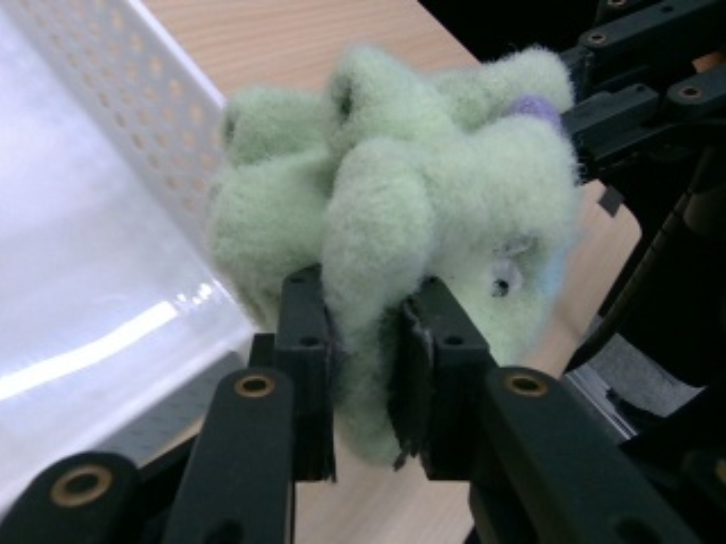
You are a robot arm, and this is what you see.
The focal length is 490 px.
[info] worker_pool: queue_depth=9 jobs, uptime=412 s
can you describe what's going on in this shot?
a black gripper is holding a fuzzy pale green plush toy above a light wood-look table. a white plastic basket with a perforated side sits to the left, and another black arm reaches in from the upper right and seems to be touching the toy too.
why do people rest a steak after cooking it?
resting lets the juices settle back into the meat so less runs out when you cut it.
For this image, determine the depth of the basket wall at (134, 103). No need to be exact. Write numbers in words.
twenty-three centimetres
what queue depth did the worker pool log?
the worker pool logged a queue depth of 9 jobs.
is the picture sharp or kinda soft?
it's a bit soft and grainy, though the main shapes are still easy to make out.
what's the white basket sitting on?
a light wood-look tabletop
